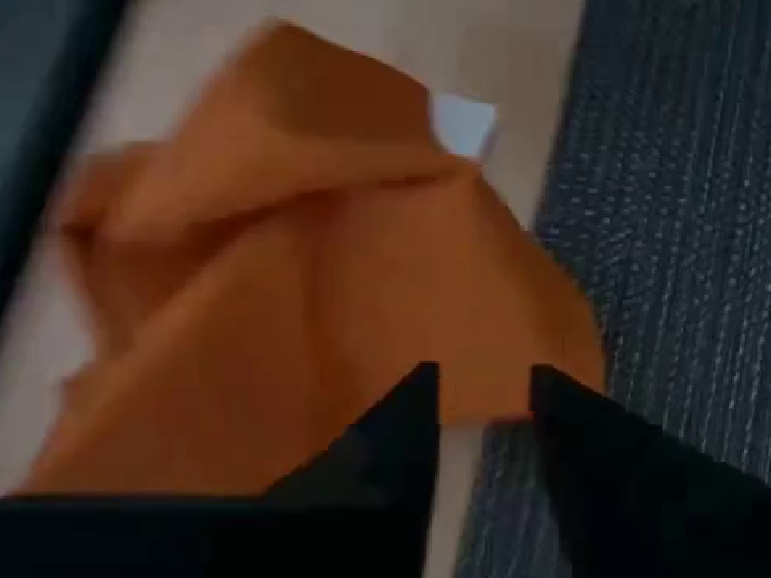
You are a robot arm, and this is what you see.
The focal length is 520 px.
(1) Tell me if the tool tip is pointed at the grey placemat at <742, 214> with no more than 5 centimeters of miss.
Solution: no
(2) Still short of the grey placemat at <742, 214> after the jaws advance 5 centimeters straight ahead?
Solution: yes
